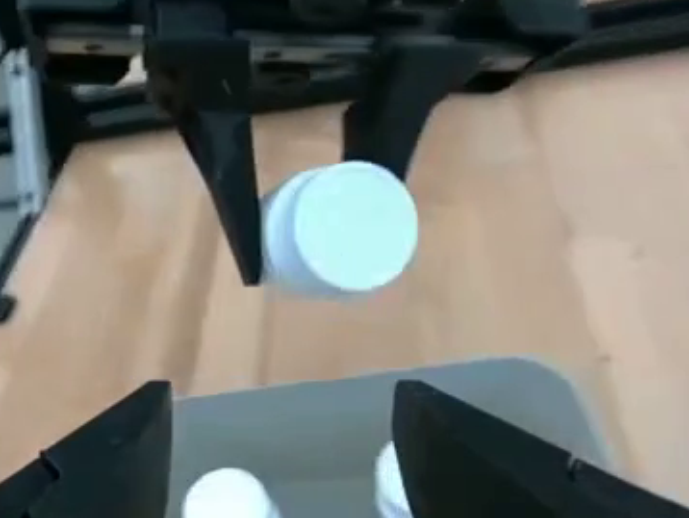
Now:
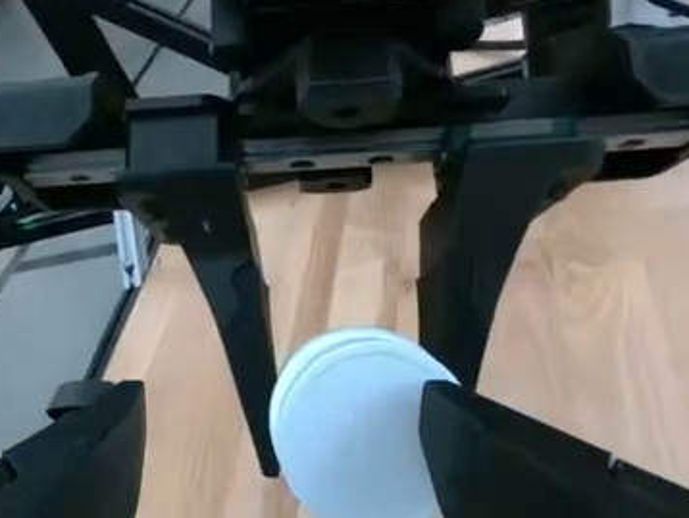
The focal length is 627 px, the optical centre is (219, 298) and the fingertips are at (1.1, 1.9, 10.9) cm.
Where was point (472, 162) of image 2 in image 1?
[400, 58]
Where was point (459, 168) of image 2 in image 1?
[389, 63]
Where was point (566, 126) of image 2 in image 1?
[454, 43]
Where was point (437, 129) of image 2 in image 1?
[370, 38]
